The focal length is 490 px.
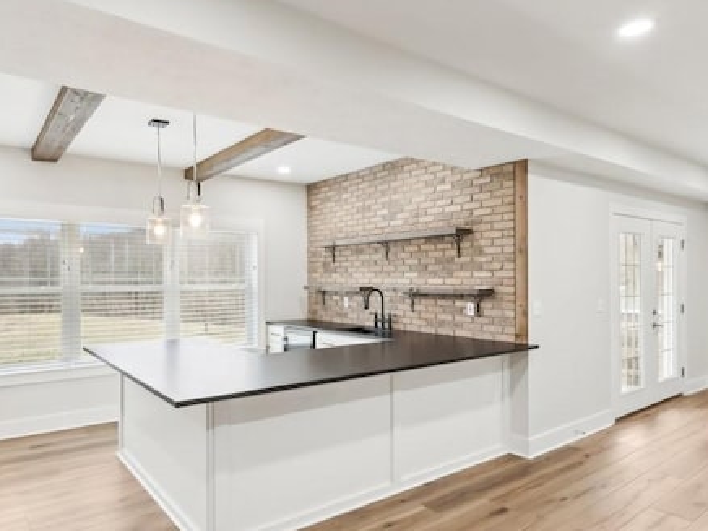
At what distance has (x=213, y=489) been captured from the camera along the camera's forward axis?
241cm

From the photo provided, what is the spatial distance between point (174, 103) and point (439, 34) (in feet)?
4.45

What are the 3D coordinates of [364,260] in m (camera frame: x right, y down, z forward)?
(0.11, -0.05, 5.52)

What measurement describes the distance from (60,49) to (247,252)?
13.3 feet

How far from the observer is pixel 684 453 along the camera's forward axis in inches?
158

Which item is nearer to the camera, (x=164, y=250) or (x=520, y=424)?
(x=520, y=424)

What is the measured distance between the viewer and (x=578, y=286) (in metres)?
4.44

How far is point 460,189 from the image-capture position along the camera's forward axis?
448 centimetres

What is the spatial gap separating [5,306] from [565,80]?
4777mm

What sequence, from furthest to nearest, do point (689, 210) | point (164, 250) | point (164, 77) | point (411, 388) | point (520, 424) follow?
point (689, 210) → point (164, 250) → point (520, 424) → point (411, 388) → point (164, 77)

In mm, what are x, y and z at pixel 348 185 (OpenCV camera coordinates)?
(-79, -915, 5743)

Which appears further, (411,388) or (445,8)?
(411,388)

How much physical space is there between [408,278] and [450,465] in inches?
76.4

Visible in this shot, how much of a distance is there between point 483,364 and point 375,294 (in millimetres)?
1797

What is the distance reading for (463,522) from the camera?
2831 mm

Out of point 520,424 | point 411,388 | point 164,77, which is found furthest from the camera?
point 520,424

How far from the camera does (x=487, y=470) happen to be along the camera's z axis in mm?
3614

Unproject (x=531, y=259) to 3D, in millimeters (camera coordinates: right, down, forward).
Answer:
(1379, -46, 3958)

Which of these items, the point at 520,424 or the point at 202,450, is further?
the point at 520,424

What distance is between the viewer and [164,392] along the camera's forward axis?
224 cm

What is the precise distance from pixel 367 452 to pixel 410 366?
60cm

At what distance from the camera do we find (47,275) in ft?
14.6

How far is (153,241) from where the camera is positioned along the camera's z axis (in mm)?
3499
